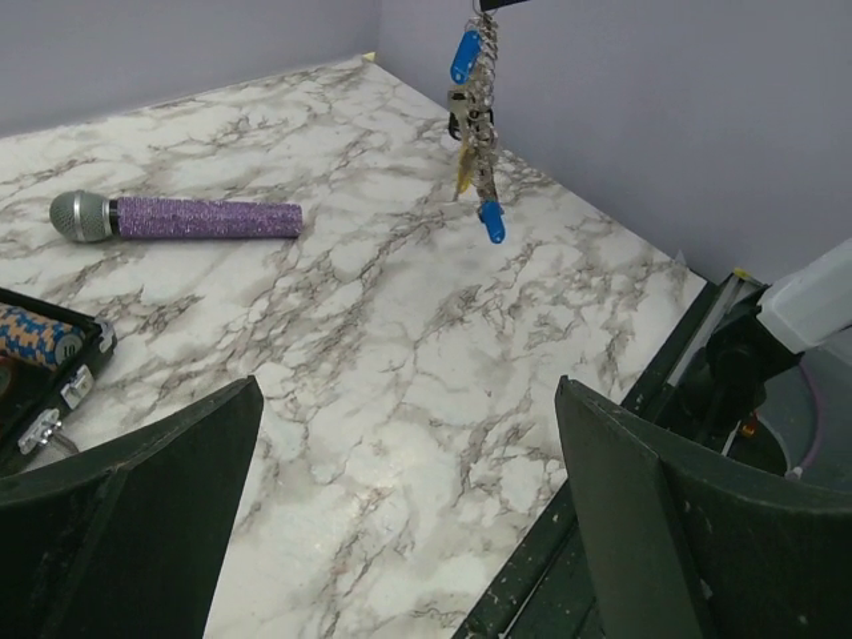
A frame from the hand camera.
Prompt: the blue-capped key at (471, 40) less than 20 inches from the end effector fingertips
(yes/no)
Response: yes

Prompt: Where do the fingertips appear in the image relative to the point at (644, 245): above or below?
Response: below

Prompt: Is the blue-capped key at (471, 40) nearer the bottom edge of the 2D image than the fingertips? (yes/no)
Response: no

